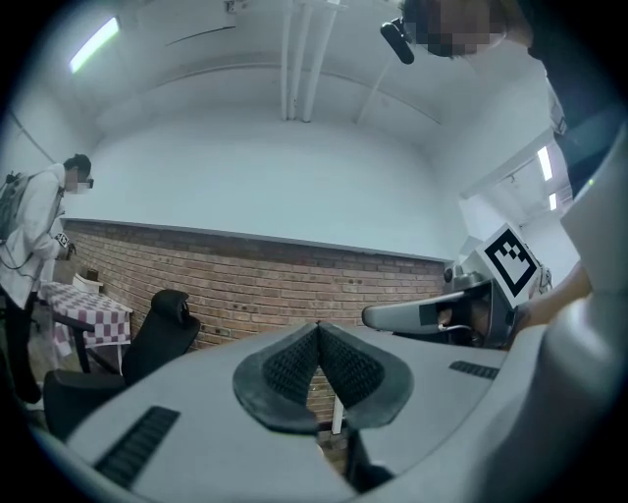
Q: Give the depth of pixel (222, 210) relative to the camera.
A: 87.7cm
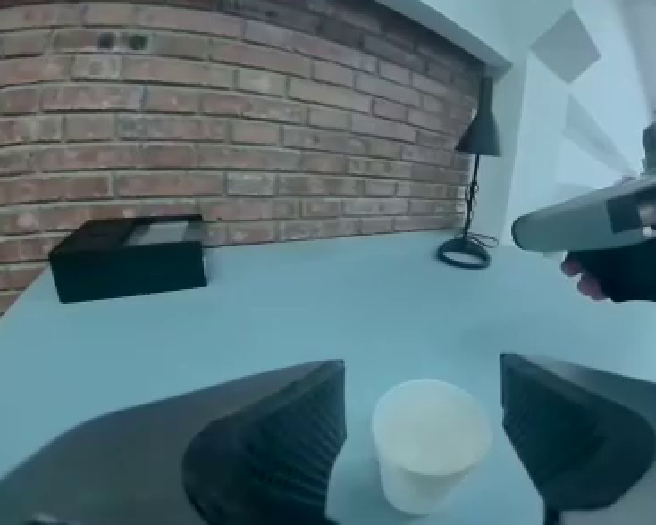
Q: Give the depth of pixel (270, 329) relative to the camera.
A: 38.7cm
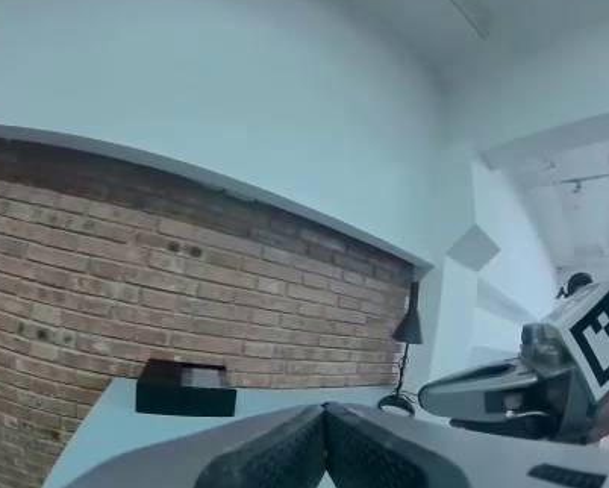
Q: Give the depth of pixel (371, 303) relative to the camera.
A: 102.4cm
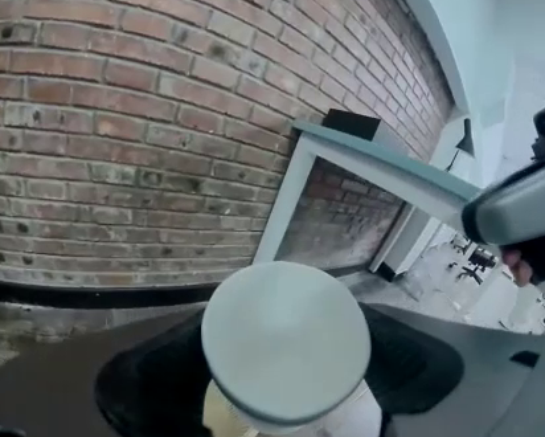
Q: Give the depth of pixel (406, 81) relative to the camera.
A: 69.7cm
